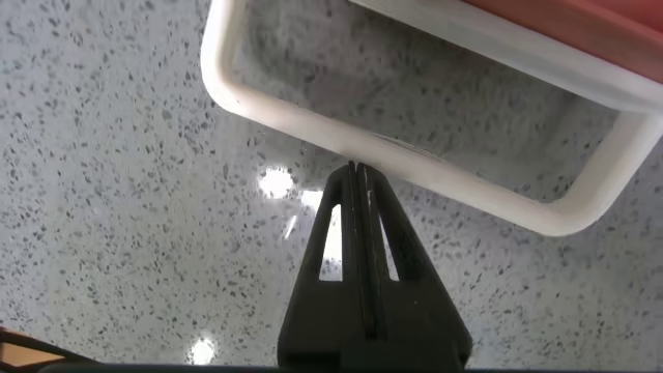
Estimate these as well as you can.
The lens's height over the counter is 16.0 centimeters.
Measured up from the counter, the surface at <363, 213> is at 7.1 centimeters.
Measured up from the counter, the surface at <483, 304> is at 0.0 centimeters.
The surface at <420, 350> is 10.8 centimeters above the counter.
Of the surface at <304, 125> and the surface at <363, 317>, the surface at <304, 125> is lower.
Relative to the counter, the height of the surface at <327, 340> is 10.5 centimeters.
